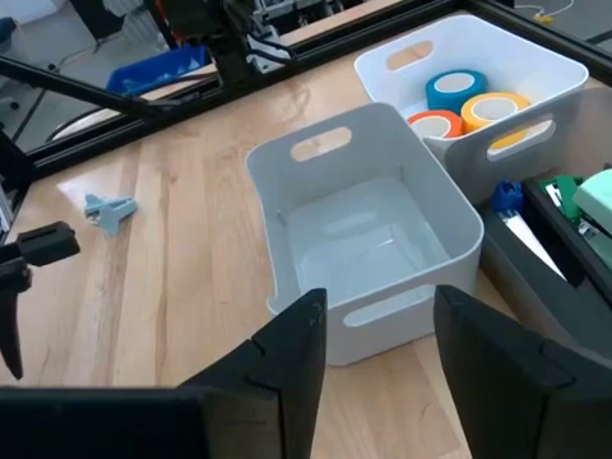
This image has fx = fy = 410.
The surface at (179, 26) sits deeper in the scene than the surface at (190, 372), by 23.9 centimeters.
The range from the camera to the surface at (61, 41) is 382.4 centimeters.
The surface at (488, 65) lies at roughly 42.3 centimeters from the camera.
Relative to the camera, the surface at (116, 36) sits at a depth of 384.7 centimeters.
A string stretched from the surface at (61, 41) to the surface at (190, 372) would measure 442.6 centimeters.
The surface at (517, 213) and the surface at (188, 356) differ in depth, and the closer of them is the surface at (517, 213).
